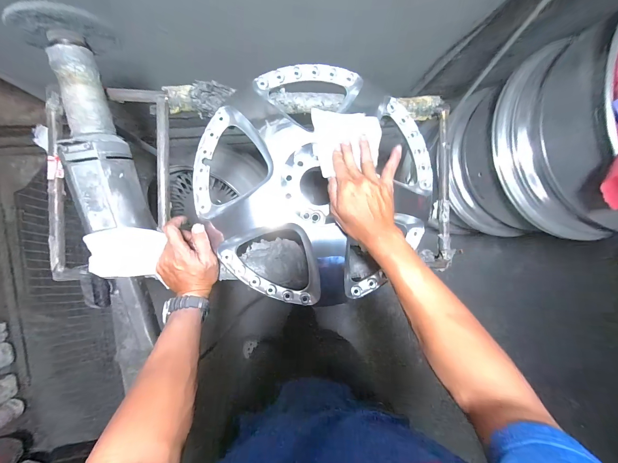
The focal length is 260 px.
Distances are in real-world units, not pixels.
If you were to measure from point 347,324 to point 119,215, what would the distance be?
1.023 metres

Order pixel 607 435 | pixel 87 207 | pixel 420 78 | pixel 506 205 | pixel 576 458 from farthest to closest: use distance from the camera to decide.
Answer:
pixel 607 435 > pixel 420 78 > pixel 506 205 > pixel 87 207 > pixel 576 458

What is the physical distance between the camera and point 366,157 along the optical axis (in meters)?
0.419

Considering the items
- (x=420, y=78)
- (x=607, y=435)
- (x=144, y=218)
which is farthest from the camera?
(x=607, y=435)

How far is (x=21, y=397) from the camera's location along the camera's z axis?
100.2cm

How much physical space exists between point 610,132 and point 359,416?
0.566 meters

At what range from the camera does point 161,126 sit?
45.9 cm

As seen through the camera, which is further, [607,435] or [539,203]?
[607,435]

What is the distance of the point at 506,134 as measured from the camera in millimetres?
594

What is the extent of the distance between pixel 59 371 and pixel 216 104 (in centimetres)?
136.0

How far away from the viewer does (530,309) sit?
1.186 m

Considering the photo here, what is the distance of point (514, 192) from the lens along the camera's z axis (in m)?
0.614

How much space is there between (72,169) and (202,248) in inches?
8.33

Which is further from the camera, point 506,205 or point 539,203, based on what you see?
point 506,205

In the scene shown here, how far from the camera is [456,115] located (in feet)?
2.571

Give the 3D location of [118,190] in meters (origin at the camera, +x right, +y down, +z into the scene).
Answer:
(-0.293, -0.063, 0.402)

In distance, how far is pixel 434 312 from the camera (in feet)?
1.082

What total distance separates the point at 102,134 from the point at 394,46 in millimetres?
698

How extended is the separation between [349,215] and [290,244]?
171 millimetres

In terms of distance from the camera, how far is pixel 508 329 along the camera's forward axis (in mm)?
1318

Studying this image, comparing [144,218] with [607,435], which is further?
[607,435]

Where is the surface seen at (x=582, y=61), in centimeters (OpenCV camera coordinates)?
(48.0, -29.7, 46.0)

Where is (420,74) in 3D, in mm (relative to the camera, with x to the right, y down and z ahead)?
(326, -457, 764)
